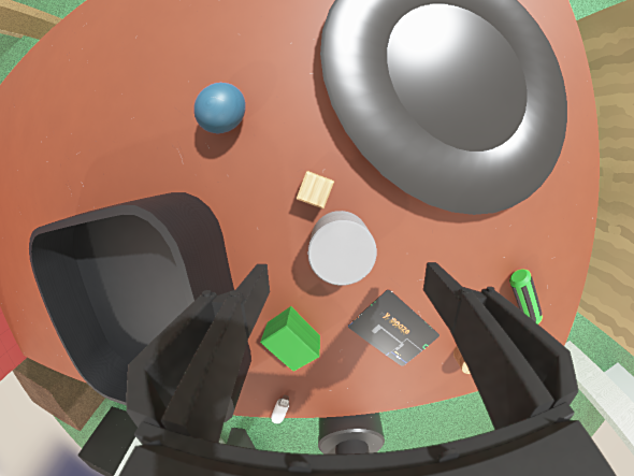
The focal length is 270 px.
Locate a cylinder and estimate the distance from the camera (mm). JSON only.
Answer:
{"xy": [341, 248], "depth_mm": 180}

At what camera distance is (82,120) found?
0.192 m

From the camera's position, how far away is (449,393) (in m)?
0.268

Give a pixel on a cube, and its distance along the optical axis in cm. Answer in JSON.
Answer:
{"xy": [315, 189], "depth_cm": 18.7}

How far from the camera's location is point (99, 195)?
0.215 m

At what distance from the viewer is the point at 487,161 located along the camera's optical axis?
18.8 centimetres

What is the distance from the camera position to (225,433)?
1.433 m

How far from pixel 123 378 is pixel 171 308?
0.468 ft

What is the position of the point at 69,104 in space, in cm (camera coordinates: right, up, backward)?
(-29.3, 15.7, -18.6)

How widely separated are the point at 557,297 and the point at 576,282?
41 mm

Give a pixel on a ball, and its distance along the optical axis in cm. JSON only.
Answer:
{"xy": [219, 107], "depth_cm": 15.8}

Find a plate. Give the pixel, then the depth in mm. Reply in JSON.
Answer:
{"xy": [446, 90], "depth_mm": 177}

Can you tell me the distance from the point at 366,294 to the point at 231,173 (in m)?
0.157

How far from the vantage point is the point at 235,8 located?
0.165 meters

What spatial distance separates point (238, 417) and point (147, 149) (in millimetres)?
1715

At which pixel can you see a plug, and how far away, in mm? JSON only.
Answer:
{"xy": [281, 409], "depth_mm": 262}

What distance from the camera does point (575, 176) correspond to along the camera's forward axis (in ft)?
0.621

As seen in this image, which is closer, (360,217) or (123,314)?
(360,217)

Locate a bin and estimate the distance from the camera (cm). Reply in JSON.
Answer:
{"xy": [128, 280], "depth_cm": 23.6}

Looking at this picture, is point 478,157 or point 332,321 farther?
point 332,321

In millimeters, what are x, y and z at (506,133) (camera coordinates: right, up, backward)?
(169, 95, -182)

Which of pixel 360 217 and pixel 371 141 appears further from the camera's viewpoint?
pixel 360 217

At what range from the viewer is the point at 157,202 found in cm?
16.4
